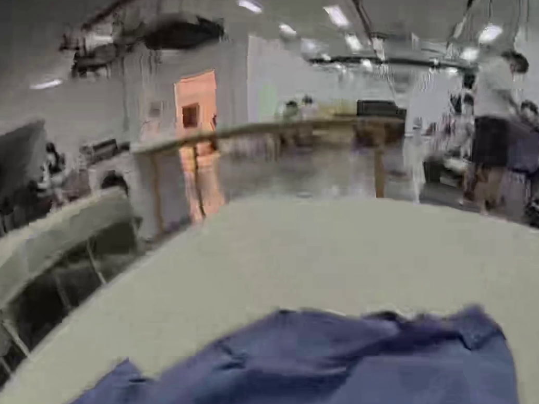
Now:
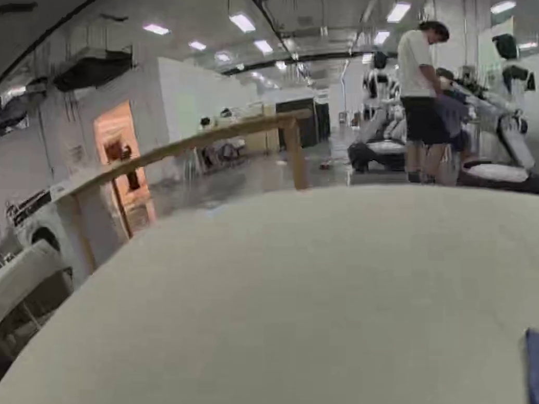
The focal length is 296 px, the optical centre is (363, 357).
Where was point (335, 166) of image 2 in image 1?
[406, 173]
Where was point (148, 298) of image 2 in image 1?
[257, 271]
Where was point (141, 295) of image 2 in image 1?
[247, 266]
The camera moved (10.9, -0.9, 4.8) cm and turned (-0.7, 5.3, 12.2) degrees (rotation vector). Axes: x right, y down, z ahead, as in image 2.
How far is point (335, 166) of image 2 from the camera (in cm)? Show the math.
In image 1: (406, 173)
Lens distortion: too large to triangulate
Depth by eye ~ 358.1 cm
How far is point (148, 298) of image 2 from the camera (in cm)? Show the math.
In image 1: (257, 271)
Lens distortion: too large to triangulate
Depth by eye ~ 41.2 cm
